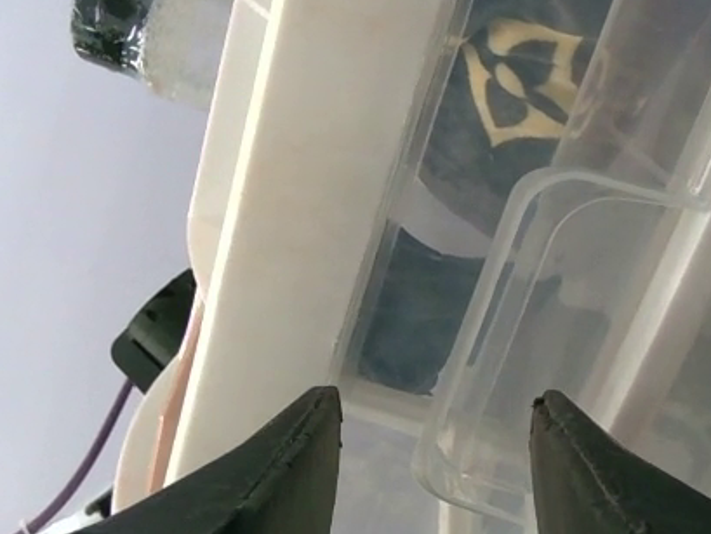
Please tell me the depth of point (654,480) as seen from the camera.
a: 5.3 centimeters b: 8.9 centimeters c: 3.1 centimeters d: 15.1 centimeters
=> b
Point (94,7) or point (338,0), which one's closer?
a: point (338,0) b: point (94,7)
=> a
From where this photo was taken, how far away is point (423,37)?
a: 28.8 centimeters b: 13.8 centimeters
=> b
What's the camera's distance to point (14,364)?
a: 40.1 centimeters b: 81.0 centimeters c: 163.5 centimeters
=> b
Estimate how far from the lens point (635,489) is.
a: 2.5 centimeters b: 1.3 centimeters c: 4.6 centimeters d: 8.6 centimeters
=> d
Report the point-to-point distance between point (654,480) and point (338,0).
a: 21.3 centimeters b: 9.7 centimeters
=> b
